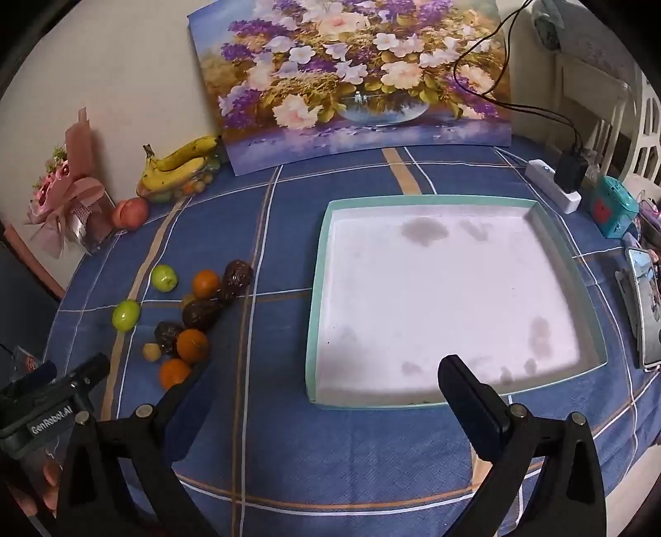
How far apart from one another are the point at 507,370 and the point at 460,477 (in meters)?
0.102

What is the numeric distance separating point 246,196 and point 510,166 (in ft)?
1.580

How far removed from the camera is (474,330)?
0.204 metres

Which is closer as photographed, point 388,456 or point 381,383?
point 388,456

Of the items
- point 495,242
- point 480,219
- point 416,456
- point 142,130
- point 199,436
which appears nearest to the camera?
point 416,456

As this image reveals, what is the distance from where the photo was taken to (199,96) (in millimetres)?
377

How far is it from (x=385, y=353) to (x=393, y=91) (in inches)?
16.70

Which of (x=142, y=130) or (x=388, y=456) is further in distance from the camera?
(x=142, y=130)

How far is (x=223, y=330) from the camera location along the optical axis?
0.256 metres

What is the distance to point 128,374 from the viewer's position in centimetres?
23.9

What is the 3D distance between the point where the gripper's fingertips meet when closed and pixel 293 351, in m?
0.110

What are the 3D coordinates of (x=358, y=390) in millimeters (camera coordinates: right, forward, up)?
(24, 197, -89)

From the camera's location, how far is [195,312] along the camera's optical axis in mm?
245

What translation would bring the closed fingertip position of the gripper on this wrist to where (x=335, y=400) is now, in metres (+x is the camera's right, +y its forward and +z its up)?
(0.004, 0.067, -0.061)

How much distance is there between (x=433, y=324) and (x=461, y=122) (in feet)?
1.337

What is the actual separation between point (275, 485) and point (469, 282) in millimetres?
264

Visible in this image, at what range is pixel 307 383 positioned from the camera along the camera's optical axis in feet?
0.602

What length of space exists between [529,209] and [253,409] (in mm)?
406

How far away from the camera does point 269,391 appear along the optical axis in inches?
8.27

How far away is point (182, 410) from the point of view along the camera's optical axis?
2.63 inches

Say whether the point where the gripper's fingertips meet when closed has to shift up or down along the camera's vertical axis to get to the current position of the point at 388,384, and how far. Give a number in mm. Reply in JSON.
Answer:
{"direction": "down", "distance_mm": 47}

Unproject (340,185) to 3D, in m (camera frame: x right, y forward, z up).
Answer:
(0.017, 0.359, 0.146)

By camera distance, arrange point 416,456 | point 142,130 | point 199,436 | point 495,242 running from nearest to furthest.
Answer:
1. point 416,456
2. point 199,436
3. point 495,242
4. point 142,130

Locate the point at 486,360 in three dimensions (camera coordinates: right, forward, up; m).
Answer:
(0.139, 0.186, -0.068)

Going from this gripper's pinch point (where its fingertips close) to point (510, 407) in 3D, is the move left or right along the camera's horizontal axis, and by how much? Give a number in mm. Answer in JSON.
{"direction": "right", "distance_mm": 59}

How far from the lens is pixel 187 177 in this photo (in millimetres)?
426
